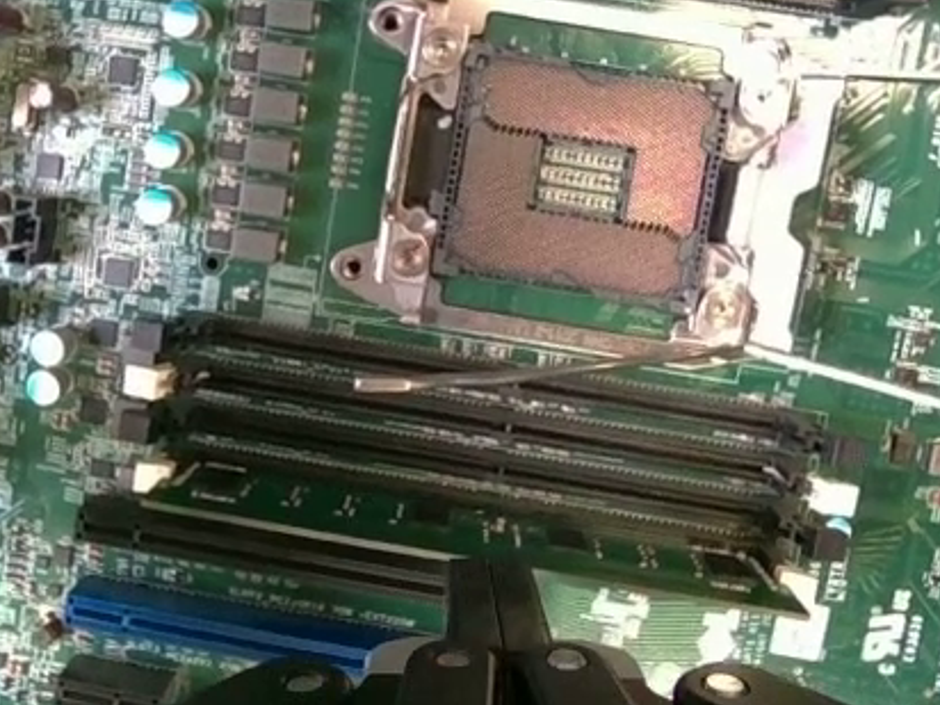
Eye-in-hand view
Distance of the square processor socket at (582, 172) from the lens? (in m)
about 0.202 meters
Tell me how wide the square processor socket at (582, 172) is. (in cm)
about 5.8 centimeters
